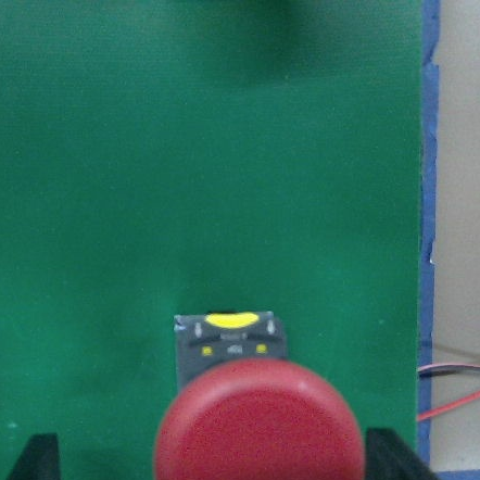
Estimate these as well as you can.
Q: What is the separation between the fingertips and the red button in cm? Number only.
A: 3.8
